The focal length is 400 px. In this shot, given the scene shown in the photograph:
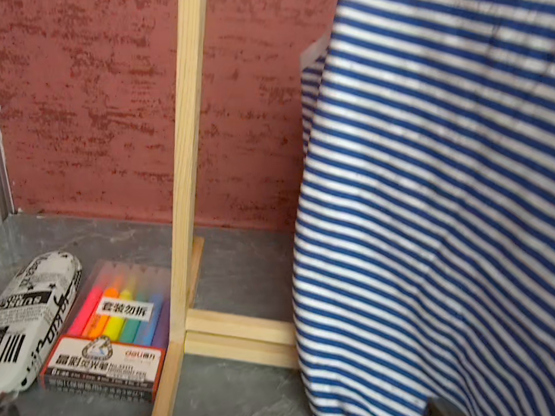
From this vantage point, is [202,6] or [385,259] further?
[385,259]

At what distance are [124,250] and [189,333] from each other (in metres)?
0.156

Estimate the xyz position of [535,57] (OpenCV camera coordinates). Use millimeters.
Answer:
(122, -69, 211)

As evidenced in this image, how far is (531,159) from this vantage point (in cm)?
21.9

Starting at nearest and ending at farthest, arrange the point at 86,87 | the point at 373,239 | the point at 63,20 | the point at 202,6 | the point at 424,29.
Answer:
the point at 202,6
the point at 424,29
the point at 373,239
the point at 63,20
the point at 86,87

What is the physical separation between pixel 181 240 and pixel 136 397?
12.9 cm

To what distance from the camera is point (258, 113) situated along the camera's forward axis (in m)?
0.478

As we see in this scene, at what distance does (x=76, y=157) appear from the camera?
1.572 ft

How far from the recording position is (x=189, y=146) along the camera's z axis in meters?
0.245

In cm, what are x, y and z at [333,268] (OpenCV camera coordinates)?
(3.8, 4.0, 30.1)

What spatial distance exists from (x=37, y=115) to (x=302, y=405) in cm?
41.6

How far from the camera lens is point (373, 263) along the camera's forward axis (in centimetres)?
29.6

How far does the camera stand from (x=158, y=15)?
1.347ft

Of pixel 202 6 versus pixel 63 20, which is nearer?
pixel 202 6

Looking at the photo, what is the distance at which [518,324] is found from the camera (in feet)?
0.785

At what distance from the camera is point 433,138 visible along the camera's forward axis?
25.6cm

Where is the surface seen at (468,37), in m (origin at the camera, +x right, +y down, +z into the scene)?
(0.100, -0.087, 0.230)

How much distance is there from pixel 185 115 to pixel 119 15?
249 mm

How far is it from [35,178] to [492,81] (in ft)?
1.650

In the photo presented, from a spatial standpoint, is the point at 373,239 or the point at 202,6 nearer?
the point at 202,6

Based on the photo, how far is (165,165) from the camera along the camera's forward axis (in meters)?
0.500

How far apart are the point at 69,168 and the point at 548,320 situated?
1.610 ft

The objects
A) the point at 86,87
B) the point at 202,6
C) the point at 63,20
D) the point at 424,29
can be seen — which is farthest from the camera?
the point at 86,87
